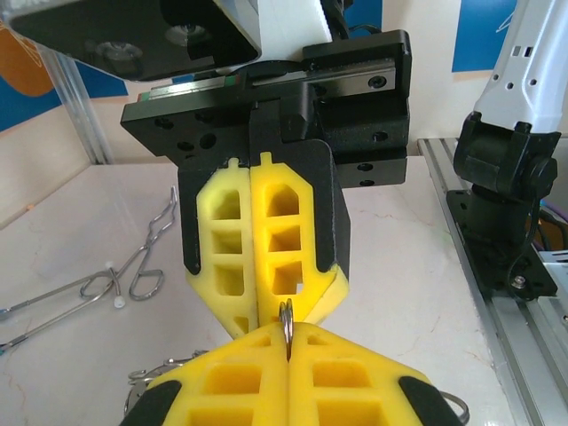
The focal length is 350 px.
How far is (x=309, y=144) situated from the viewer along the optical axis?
107 mm

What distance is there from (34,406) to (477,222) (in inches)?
19.14

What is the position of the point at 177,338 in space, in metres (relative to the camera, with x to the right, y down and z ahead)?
(-0.110, 0.129, 0.355)

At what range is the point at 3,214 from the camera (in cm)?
62.2

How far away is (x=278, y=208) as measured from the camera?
11.4 centimetres

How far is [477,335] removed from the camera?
0.319m

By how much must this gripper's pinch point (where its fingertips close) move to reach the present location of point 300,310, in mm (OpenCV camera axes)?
(3, -6, 11)

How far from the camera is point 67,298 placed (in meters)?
0.422

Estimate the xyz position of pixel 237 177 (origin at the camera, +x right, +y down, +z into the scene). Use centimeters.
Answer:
(-1.5, -1.1, 11.2)

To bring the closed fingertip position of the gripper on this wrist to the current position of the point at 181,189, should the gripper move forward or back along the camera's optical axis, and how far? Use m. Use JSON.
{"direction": "forward", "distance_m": 0.023}

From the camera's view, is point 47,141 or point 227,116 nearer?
point 227,116

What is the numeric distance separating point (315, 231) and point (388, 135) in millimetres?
51

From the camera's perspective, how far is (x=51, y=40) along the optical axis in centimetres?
7.6

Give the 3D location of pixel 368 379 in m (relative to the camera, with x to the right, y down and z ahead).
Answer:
(0.016, 0.032, 0.067)

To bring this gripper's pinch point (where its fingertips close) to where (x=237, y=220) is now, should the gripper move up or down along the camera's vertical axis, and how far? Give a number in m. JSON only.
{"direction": "up", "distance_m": 0.032}

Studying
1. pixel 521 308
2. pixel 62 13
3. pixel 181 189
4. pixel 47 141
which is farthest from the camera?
pixel 47 141

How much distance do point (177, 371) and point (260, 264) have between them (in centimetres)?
4.4

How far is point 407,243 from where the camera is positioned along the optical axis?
43.5 cm

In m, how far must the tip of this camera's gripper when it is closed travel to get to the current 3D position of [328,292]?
0.019

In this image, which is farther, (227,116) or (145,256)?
(145,256)

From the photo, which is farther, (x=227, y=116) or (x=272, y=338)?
(x=227, y=116)

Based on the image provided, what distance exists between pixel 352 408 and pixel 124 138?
2.867 feet

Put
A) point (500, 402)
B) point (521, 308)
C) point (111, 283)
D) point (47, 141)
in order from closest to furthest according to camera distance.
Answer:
1. point (500, 402)
2. point (521, 308)
3. point (111, 283)
4. point (47, 141)

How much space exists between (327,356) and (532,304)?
363 millimetres

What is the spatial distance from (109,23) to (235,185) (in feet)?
0.177

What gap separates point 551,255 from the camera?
393 millimetres

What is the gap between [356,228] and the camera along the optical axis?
1.552ft
